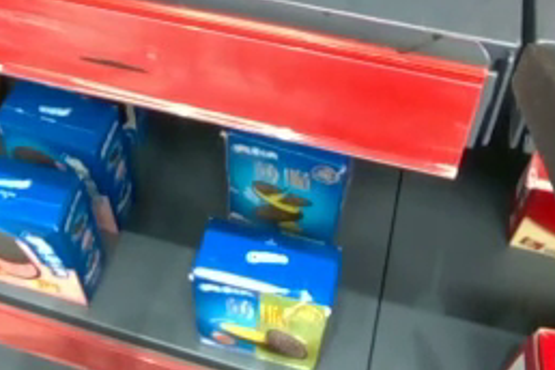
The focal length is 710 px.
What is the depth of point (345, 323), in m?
0.607
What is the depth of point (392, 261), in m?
0.639
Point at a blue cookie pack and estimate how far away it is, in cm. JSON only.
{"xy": [263, 276], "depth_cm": 49.7}
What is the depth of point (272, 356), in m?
0.570
